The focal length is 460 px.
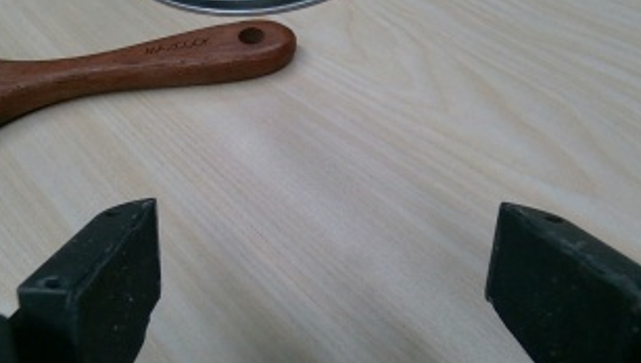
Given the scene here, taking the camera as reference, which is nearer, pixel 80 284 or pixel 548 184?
pixel 80 284

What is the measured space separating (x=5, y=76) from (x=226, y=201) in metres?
0.100

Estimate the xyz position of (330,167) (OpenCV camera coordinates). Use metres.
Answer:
(0.003, -0.005, 0.160)

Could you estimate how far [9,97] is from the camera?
0.159m

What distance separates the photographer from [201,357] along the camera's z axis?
4.85 inches

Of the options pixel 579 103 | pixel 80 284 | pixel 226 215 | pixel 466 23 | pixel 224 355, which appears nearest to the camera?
pixel 80 284

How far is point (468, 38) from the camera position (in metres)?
0.198

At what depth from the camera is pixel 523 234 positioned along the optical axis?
0.088 m

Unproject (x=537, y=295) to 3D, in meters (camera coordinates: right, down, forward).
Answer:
(0.039, 0.020, 0.084)

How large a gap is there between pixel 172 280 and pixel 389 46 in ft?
0.421

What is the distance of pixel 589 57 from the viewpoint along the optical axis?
19.3 centimetres

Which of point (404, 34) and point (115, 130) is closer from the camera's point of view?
point (115, 130)

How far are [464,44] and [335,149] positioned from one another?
7.7 cm

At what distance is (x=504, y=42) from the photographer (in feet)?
0.646

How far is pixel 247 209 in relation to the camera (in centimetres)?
14.9

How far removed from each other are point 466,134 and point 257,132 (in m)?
0.076

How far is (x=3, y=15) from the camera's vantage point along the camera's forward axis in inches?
8.00
